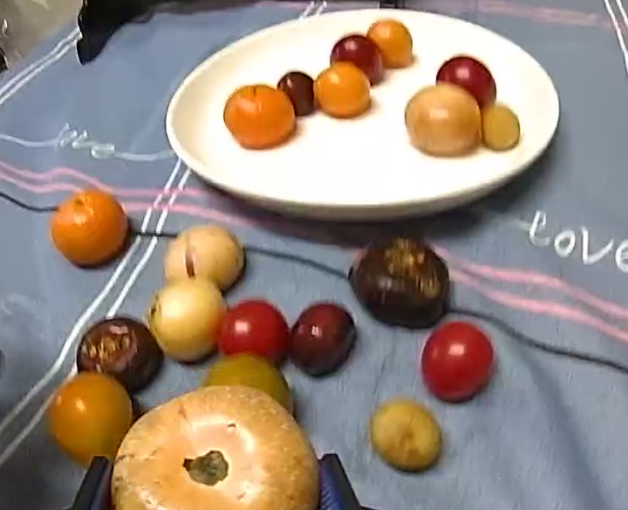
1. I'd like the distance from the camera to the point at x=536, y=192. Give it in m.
0.290
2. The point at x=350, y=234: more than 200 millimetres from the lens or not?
yes
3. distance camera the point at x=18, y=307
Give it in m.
0.287
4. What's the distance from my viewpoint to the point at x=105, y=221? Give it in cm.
29.5
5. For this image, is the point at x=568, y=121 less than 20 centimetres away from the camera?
no
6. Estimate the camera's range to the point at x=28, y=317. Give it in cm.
28.1
